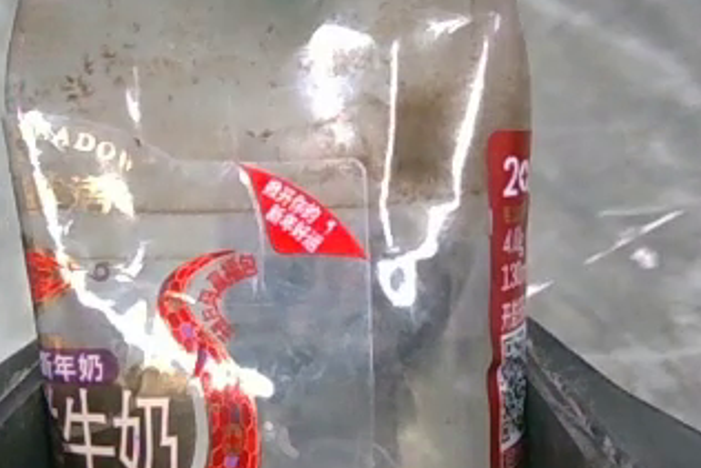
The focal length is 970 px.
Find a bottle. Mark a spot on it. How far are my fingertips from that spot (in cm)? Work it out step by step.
Where the fingertips would meet: pixel (308, 334), depth ≈ 14.9 cm
Bottle: pixel (271, 74), depth ≈ 9.9 cm
Forward = object depth - fingertip depth = 9.9 - 14.9 = -5.0 cm
Right of the fingertips ≈ -0.2 cm
Down from the fingertips ≈ -3.3 cm
Straight-line distance = √(forward² + right² + down²) = √((-5.0)² + (-0.2)² + (-3.3)²) = 6.0 cm
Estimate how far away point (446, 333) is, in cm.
10.4
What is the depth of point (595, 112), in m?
0.370
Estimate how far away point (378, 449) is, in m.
0.103
